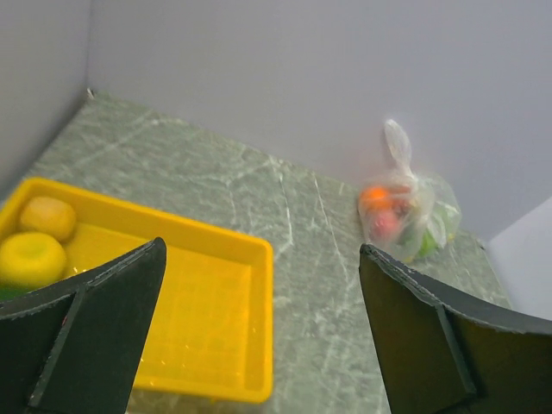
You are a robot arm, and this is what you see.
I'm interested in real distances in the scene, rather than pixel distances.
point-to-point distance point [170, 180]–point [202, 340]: 31.4 centimeters
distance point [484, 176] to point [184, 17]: 81.2 centimeters
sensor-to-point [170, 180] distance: 65.3 centimeters
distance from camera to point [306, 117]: 77.8 centimeters
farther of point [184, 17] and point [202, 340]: point [184, 17]
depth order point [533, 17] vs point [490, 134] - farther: point [490, 134]
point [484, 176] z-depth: 87.9 centimeters
